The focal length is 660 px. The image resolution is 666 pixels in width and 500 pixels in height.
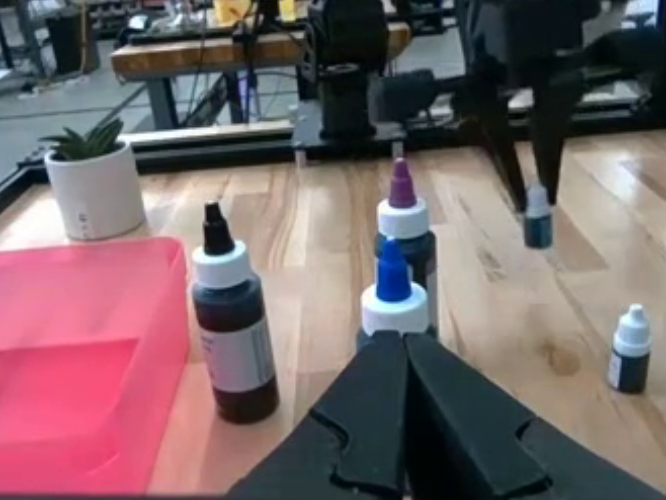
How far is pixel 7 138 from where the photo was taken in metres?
3.203

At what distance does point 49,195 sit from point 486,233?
1.505 feet

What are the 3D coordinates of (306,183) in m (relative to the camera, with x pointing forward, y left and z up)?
(0.682, 0.027, 0.069)

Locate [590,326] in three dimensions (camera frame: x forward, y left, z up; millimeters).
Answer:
(398, -158, -47)

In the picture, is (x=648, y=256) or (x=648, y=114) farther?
(x=648, y=114)

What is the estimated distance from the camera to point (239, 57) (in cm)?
110.0

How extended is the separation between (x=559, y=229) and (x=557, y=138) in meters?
0.130

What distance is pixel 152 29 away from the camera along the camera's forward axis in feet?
3.926

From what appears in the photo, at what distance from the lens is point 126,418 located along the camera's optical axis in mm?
286

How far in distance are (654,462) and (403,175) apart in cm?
18.7

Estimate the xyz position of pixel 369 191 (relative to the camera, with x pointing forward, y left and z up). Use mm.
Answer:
(646, -36, 58)

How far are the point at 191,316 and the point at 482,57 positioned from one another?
9.95 inches

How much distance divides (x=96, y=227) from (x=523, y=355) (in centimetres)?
39.9

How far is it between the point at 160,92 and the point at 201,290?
1036mm

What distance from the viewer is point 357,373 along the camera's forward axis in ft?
0.283

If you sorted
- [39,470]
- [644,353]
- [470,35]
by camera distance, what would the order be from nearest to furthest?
[39,470]
[644,353]
[470,35]

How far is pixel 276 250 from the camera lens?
54.4 cm

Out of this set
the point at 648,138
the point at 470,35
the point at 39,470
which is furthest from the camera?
the point at 648,138

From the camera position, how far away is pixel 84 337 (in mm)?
440

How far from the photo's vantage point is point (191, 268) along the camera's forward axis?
1.622 ft

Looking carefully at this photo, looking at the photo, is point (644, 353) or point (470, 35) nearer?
point (644, 353)

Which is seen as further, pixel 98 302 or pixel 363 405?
pixel 98 302

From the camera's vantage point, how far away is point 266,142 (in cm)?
78.0
